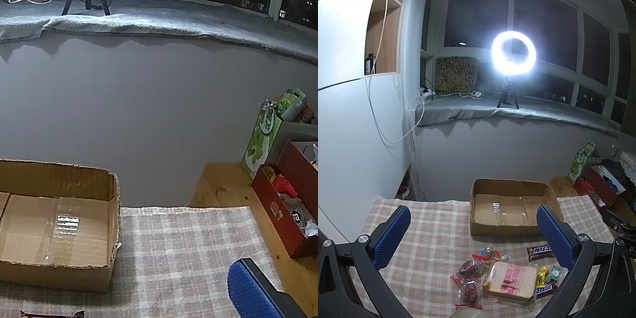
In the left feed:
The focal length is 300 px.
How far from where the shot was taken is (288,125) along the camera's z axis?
0.856 meters

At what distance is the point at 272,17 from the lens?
150.2cm

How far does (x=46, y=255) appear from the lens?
0.356m

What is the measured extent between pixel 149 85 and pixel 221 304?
1.968 ft

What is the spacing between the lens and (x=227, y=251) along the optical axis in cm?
42.6

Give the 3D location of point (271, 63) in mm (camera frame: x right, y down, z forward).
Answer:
(349, -286, 831)

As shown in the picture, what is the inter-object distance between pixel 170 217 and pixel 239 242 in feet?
0.381

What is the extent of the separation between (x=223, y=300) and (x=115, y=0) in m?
1.025

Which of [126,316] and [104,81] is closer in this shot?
[126,316]

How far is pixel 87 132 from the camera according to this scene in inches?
33.20

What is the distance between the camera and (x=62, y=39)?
2.190 ft

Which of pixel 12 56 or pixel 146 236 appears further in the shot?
pixel 12 56

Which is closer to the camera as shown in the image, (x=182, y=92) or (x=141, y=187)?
(x=182, y=92)

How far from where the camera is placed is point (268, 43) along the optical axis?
79.8cm

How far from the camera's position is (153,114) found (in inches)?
33.68

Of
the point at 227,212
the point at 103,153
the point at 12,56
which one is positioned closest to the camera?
the point at 227,212

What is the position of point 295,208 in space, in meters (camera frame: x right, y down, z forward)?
(0.403, 0.135, 0.798)

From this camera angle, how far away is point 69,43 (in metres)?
0.680

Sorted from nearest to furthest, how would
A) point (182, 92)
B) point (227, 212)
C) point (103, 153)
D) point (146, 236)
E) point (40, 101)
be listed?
point (146, 236) → point (227, 212) → point (40, 101) → point (182, 92) → point (103, 153)

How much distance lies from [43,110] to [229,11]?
3.320 feet

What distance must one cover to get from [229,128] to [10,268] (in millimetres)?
801

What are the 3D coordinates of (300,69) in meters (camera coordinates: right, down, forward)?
(0.468, -0.288, 0.861)

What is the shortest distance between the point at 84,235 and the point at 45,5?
0.758m
